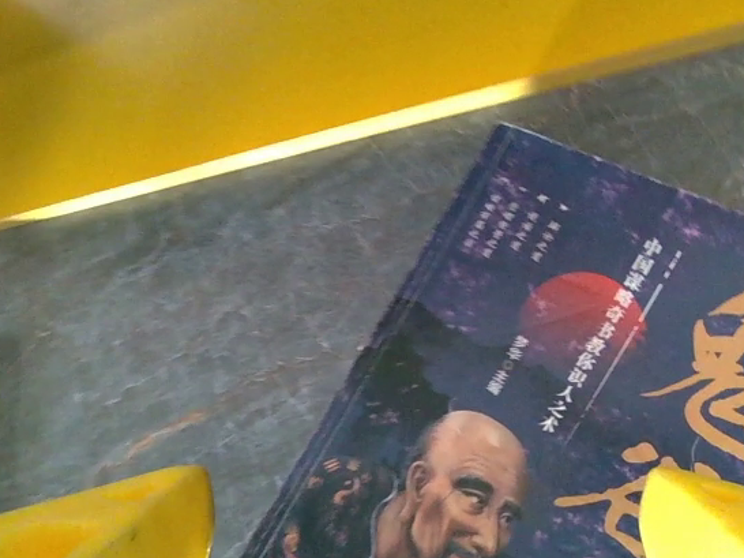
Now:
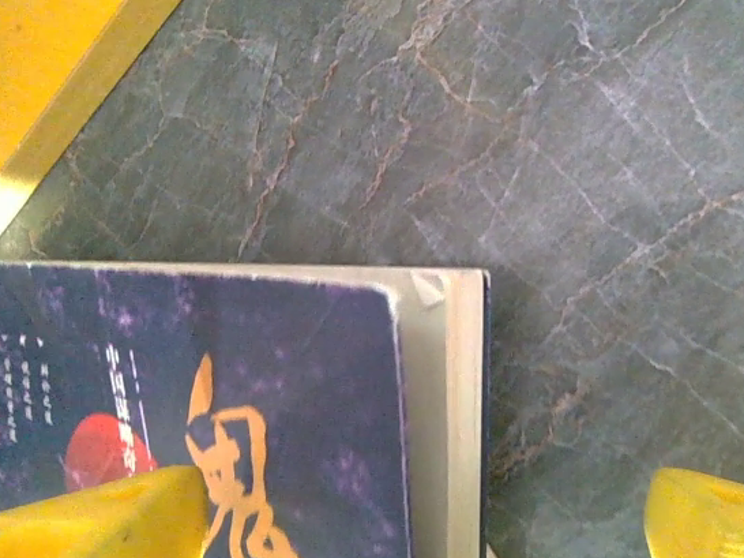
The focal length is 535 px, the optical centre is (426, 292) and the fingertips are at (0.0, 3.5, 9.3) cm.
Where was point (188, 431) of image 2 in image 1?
[704, 319]
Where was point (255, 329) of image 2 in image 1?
out of view
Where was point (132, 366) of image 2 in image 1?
[673, 260]
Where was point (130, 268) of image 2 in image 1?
[726, 206]
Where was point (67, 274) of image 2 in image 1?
[641, 181]
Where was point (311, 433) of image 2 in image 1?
out of view
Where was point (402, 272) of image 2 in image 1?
out of view
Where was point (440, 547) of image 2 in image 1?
out of view
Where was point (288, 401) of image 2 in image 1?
out of view
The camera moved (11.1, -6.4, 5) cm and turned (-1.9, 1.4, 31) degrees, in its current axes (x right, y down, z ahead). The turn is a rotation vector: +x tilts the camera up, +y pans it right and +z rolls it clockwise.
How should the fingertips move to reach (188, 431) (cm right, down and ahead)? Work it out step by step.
In image 1: (704, 319)
Lens distortion: small
Without the rotation = (704, 319) rotated by (1.9, -1.4, -31) degrees = (659, 160)
Shift in x = 659 − 188 = 471 px
Pixels from centre = 659 − 426 = 233 px
Depth = (focal length × move right − pixels from centre × move ahead) / shift = (535 × 11.1 − 233 × 5) / 471 = (5938.5 − 1165) / 471 = 4773.5 / 471 = 10.1 cm
Right of the camera = (x − centre x) × depth / focal length = (188 − 426) × 10.1 / 535 = -4.5 cm
Down from the camera = (y − centre y) × depth / focal length = (431 − 292) × 10.1 / 535 = 2.6 cm
Offset = (right, down, depth) − fingertips = (-4.5, 2.6, 10.1) − (0.0, 3.5, 9.3) = (-4.5, -0.9, 0.8) cm
Between the fingers? maybe
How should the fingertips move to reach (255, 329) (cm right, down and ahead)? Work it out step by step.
In image 1: out of view, so can't triangulate
Depth ≈ 8.3 cm
Right of the camera = (x − centre x) × depth / focal length = (255 − 426) × 8.3 / 535 = -2.7 cm
Down from the camera = (y − centre y) × depth / focal length = (329 − 292) × 8.3 / 535 = 0.6 cm
Offset = (right, down, depth) − fingertips = (-2.7, 0.6, 8.3) − (0.0, 3.5, 9.3) = (-2.7, -2.9, -1.0) cm
Between the fingers? no
